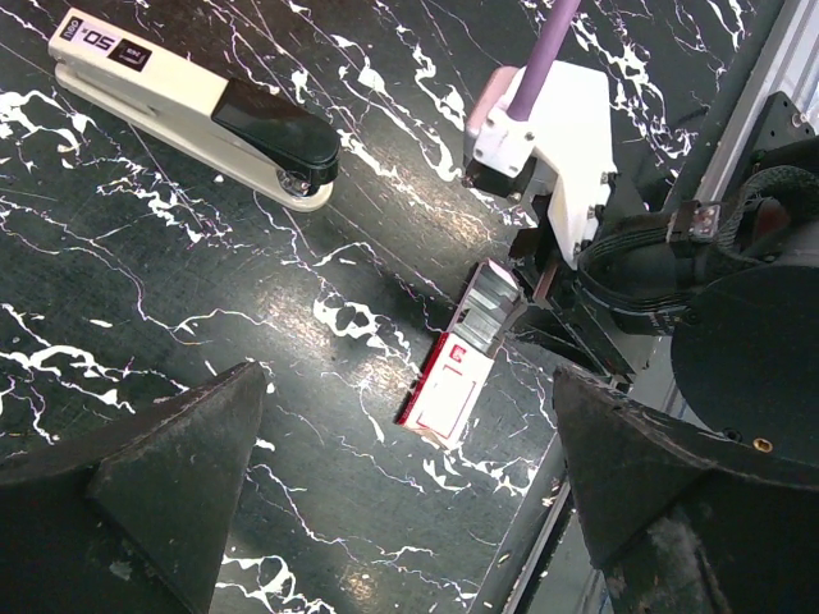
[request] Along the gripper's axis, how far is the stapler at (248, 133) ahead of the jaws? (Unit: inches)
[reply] approx. 5.6 in
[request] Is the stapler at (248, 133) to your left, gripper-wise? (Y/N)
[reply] Y
